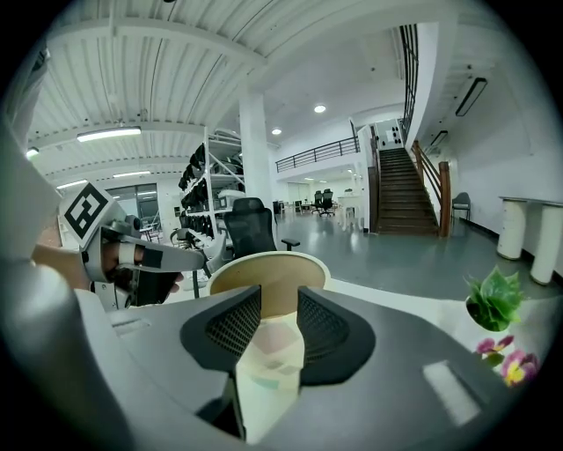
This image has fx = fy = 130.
how far away is point x=179, y=210 from the camera in this shot
(Unit: meters)
Answer: About 4.27m.
In terms of distance to the camera, which is greater: point x=322, y=155 or point x=366, y=202?
Answer: Point x=322, y=155 is more distant.
For this photo, is point x=314, y=119 or point x=225, y=183 closer to the camera?
Answer: Point x=225, y=183 is in front.
